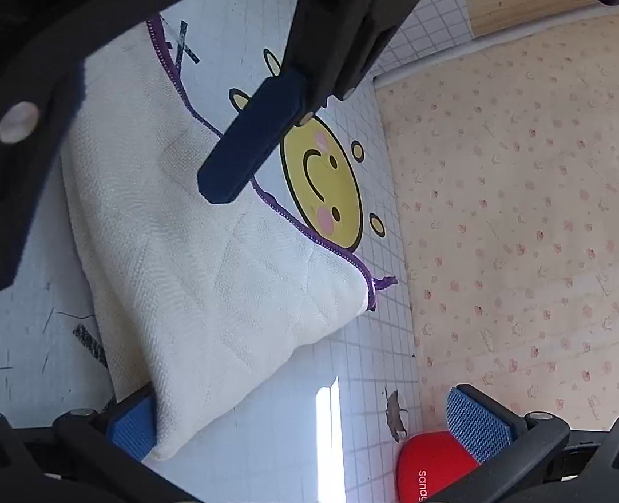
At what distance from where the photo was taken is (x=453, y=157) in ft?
1.453

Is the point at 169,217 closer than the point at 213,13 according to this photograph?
Yes

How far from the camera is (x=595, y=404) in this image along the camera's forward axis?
11.46 inches

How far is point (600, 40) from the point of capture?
0.363 meters

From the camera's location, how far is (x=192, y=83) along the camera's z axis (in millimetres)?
216

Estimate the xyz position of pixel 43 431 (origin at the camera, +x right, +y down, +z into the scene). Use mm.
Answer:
(-63, 41, 79)

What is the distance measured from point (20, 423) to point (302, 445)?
155 millimetres

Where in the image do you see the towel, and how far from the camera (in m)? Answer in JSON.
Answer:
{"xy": [204, 256], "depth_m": 0.172}

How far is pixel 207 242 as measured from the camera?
175mm

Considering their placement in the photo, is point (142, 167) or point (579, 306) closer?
point (142, 167)

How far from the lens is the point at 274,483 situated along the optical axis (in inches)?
7.41

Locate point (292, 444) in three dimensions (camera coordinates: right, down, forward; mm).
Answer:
(-9, 101, 208)

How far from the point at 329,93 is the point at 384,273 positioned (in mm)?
260

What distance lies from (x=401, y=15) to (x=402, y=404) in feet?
1.022

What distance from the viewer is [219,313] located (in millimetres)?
169

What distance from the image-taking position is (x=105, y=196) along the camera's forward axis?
0.141 m

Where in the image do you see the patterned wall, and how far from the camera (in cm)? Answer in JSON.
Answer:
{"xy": [582, 210], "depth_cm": 34.2}

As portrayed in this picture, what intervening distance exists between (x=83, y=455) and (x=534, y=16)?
0.575 metres

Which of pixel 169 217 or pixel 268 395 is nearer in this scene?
pixel 169 217
